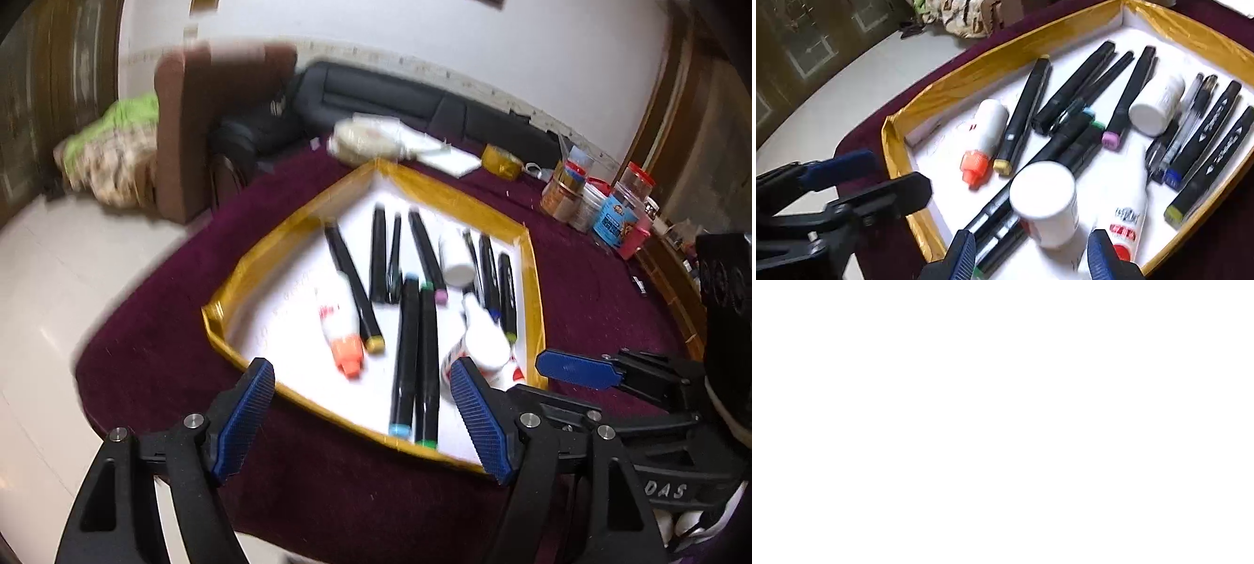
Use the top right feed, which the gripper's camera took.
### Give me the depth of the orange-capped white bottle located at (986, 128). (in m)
about 0.223 m

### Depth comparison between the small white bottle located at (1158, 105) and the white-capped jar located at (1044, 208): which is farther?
the small white bottle

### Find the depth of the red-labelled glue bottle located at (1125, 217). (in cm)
about 15.2 cm

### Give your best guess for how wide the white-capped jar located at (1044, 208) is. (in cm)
about 3.2 cm

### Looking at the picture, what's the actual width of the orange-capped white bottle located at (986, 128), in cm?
about 2.3 cm

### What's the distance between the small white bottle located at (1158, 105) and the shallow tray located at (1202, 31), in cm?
about 13.4 cm

